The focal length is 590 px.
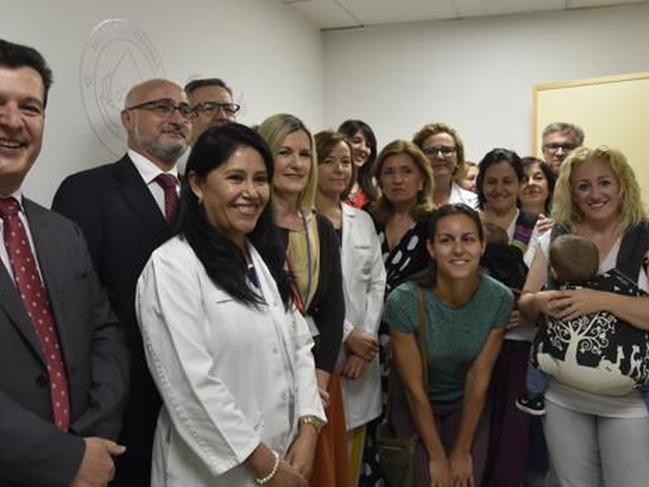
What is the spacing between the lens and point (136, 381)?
1.75 metres

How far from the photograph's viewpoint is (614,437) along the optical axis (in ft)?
6.07

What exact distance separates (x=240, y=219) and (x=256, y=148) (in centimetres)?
20

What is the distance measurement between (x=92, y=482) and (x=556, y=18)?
4.42 metres

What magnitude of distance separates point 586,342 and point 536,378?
253mm

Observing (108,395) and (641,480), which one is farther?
(641,480)

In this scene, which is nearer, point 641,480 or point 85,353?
point 85,353

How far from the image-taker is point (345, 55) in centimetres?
498

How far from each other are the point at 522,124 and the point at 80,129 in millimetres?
3300

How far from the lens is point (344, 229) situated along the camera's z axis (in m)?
2.47

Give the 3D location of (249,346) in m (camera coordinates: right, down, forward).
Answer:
(-0.19, 0.26, 1.48)

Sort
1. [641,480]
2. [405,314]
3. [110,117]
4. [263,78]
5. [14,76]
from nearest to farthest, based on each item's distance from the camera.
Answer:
[14,76] < [641,480] < [405,314] < [110,117] < [263,78]

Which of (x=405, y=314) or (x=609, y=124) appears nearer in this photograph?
(x=405, y=314)

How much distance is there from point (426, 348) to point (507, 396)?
394 mm

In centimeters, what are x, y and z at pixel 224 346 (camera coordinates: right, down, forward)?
(-24, 25, 146)

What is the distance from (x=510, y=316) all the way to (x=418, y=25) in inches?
127

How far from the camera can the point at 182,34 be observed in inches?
123

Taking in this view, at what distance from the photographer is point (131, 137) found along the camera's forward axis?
81.5 inches

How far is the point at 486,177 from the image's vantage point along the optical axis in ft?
9.11

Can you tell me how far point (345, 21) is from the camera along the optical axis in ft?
15.5

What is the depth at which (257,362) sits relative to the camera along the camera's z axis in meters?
1.49

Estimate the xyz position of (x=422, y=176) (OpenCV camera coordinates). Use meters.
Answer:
(0.45, -0.31, 2.69)

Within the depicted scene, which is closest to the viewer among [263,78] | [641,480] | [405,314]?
[641,480]
